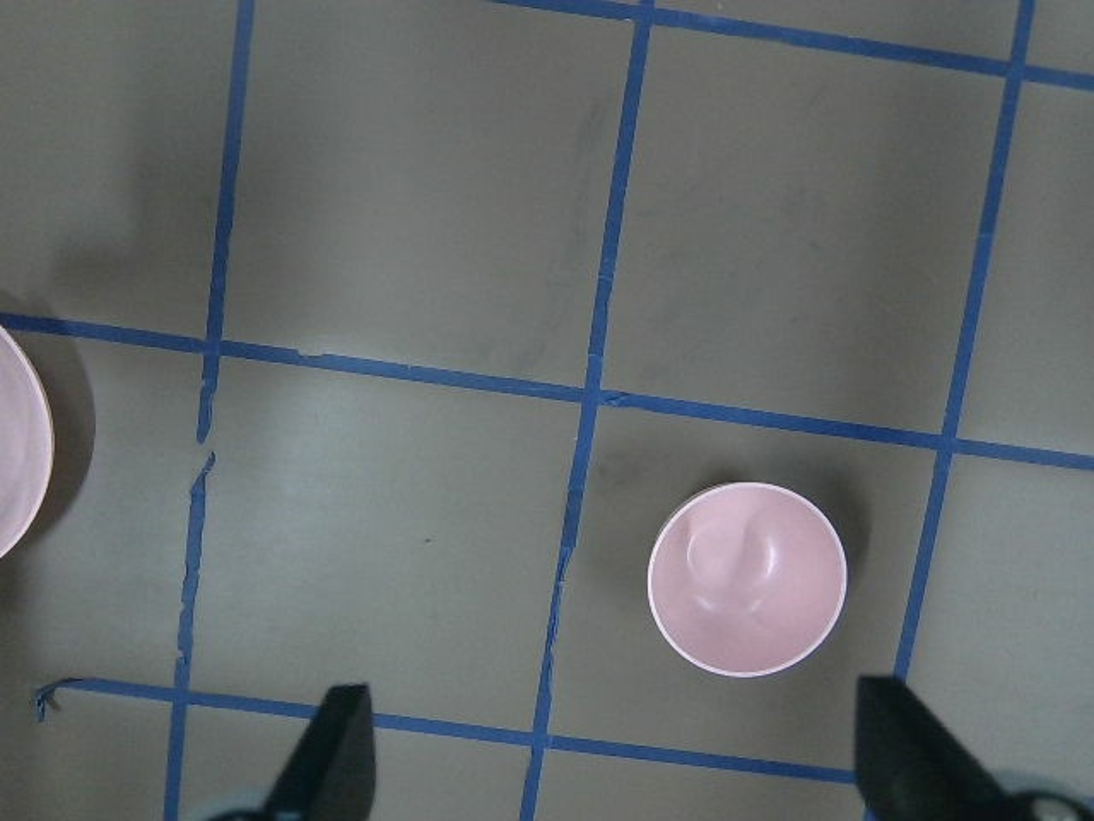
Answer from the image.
Ignore everything else; how wide is the small pink bowl seen at [746, 585] (metres)? Reply in plain English.
0.117 m wide.
How far into the scene is the small pink bowl seen at [746, 585], counting from the camera (metres)? Reply in plain English.
0.527 m.
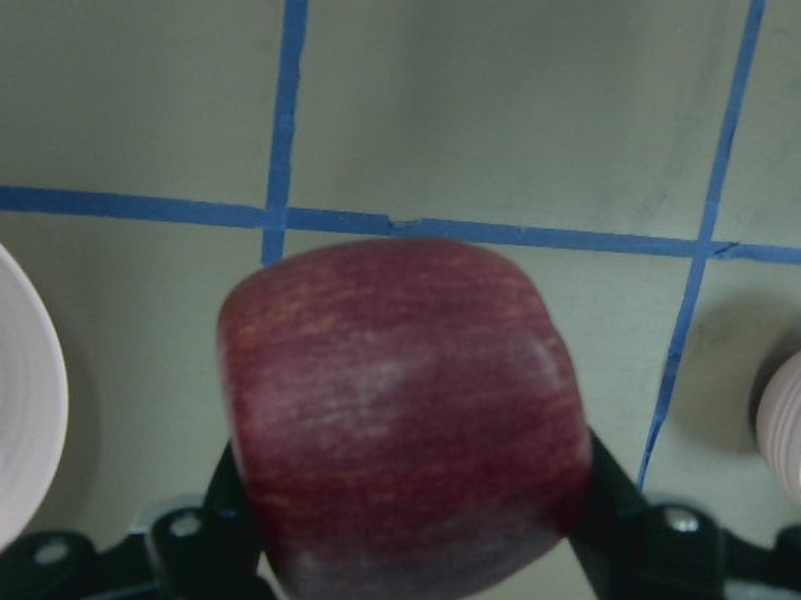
Ignore everything else; how wide is the dark red apple (metres)? Reply in plain English.
0.066 m wide.
How far into the scene is the dark red apple, counting from the camera (metres)? Reply in plain English.
0.116 m.
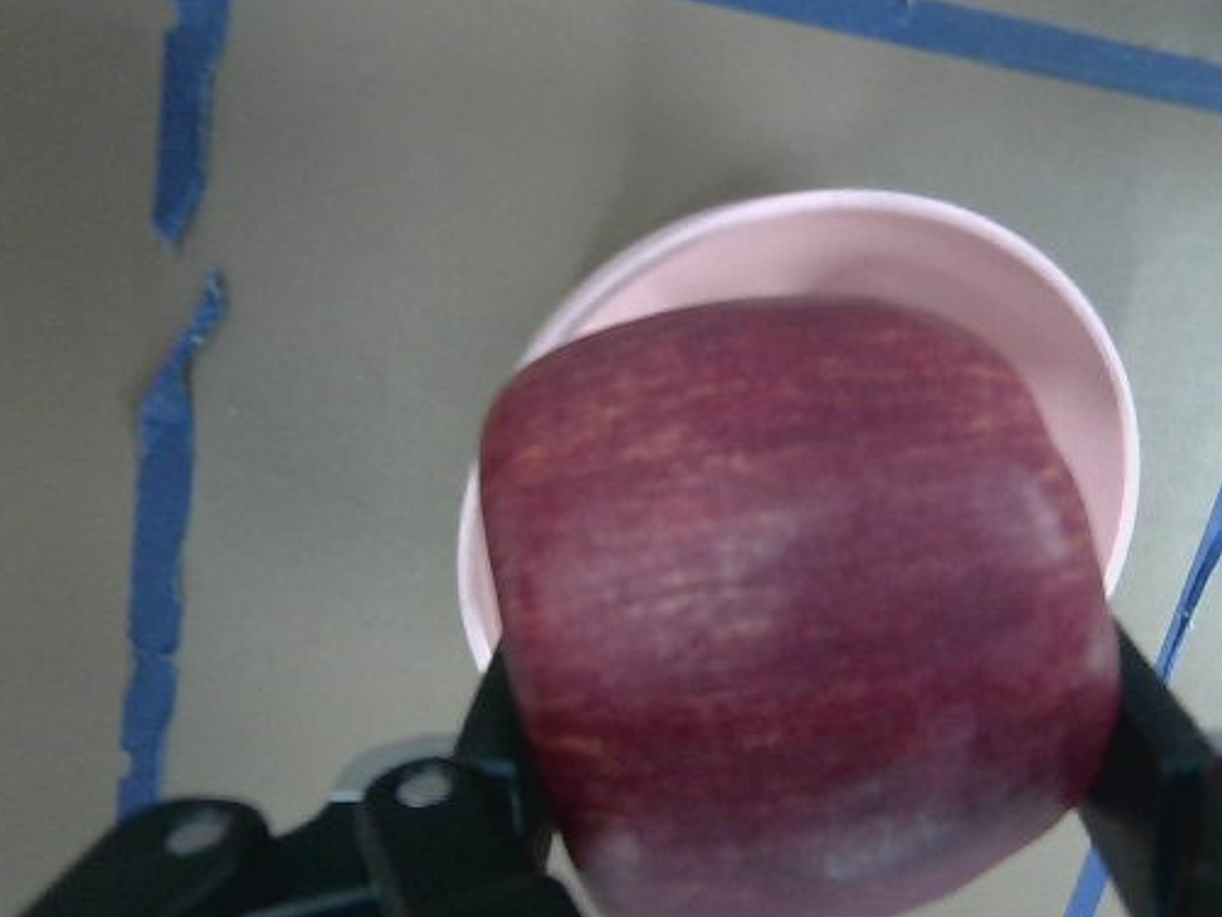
How far into the scene is the dark red apple, counting from the camera (metres)? Reply in plain English.
0.118 m.
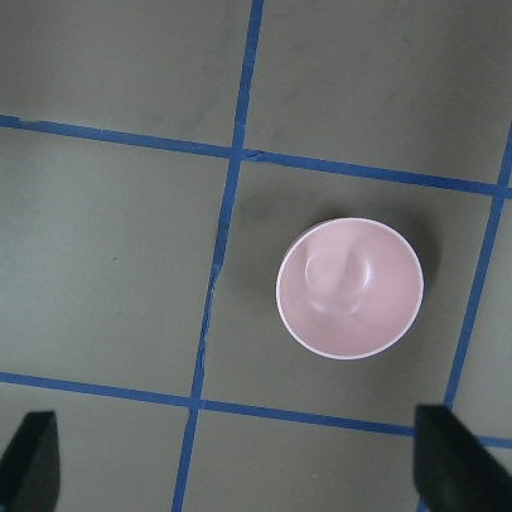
How far into the scene is the small pink bowl seen at [351, 275], counting from the camera (metres)? Reply in plain English.
0.528 m.
